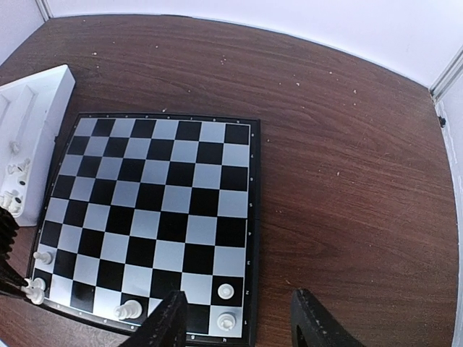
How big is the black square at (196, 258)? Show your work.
True size ~ 3.1 cm
Opposite edges: (183, 257), (213, 260)
Size in pixels = sqrt((213 - 183)**2 + (260 - 257)**2) = 30 px
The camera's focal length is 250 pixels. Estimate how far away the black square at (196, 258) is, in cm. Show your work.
Depth = focal length * true size / size in pixels = 250 * 3.1 / 30 = 25.8 cm
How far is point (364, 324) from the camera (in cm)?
22.5
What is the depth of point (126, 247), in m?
0.240
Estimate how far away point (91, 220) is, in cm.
24.9
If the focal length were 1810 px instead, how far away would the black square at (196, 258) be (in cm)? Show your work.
Depth = focal length * true size / size in pixels = 1810 * 3.1 / 30 = 187.0 cm
